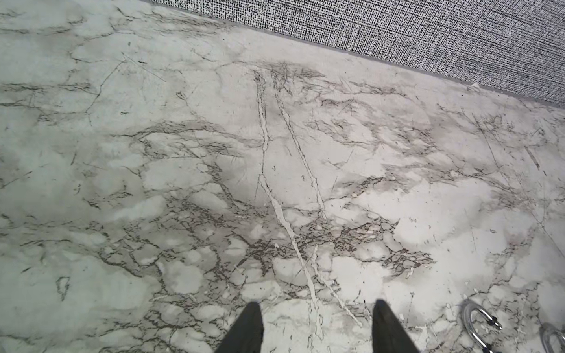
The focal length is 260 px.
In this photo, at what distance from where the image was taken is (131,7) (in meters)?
0.372

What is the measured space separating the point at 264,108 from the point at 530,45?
535mm

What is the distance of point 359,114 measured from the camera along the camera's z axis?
36.9cm

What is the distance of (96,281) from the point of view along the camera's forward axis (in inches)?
8.93

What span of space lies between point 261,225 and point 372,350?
20.6 centimetres

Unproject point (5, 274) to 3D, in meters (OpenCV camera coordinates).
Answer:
(-0.197, 0.065, 0.221)

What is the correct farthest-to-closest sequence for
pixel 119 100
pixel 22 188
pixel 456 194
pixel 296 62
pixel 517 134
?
pixel 517 134 → pixel 296 62 → pixel 456 194 → pixel 119 100 → pixel 22 188

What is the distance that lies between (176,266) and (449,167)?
362 mm

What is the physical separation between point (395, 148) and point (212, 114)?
0.244 meters

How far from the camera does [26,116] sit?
27.7 cm

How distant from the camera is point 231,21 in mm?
434

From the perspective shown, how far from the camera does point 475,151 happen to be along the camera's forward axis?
1.265 ft

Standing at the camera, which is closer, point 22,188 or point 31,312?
point 31,312

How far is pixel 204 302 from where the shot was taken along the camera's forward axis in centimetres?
23.2

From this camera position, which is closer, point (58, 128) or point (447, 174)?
point (58, 128)

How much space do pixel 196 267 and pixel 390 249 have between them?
197mm

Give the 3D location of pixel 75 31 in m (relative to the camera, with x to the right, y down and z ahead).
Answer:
(-0.238, -0.159, 0.335)

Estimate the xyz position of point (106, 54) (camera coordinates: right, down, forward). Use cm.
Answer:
(-20.1, -13.3, 32.9)

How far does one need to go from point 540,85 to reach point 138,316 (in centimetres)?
79.5

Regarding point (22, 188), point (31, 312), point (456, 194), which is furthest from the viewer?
point (456, 194)

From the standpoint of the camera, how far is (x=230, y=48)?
0.376 metres

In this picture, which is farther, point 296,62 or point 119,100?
point 296,62

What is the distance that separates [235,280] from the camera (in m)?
0.243
